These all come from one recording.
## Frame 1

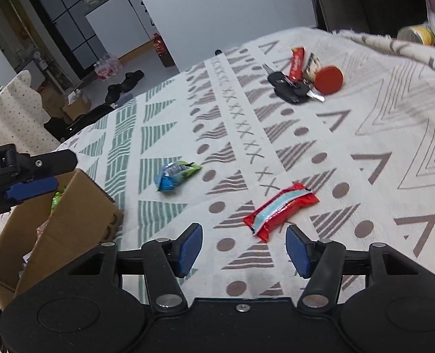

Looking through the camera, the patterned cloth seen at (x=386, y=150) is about 21.6 cm away.
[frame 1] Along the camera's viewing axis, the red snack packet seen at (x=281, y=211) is 22.2 cm out.
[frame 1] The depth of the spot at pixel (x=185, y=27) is 122.8 cm.
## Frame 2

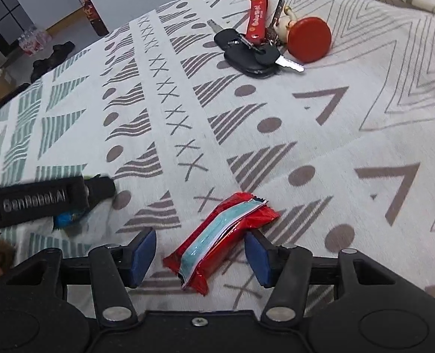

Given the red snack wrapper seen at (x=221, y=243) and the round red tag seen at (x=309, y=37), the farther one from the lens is the round red tag.
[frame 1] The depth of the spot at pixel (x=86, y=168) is 46.1 cm.
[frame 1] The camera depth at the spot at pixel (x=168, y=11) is 114.0 cm.
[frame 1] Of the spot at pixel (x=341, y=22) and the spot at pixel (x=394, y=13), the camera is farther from the spot at pixel (x=341, y=22).
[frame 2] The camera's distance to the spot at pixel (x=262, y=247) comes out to 10.8 cm.
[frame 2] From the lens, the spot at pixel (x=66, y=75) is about 35.5 cm away.
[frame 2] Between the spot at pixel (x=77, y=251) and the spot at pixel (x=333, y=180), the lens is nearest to the spot at pixel (x=333, y=180).
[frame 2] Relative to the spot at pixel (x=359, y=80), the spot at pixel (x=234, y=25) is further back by 9.2 cm.
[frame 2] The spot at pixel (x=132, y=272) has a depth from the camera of 9.3 cm.
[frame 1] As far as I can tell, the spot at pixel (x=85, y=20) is 231.9 cm from the camera.
